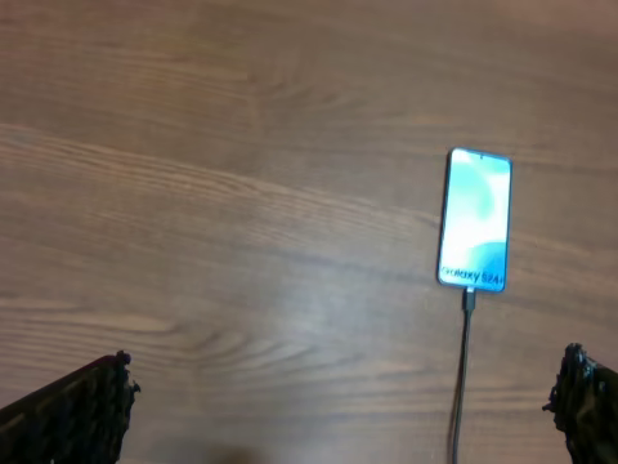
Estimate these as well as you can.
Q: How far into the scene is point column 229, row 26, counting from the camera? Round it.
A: about 49 cm
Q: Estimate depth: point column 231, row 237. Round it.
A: about 43 cm
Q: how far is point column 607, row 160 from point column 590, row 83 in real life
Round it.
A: about 11 cm
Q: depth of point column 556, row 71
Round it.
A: about 52 cm
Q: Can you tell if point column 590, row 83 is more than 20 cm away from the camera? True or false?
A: true
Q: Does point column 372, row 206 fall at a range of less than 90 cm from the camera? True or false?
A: true
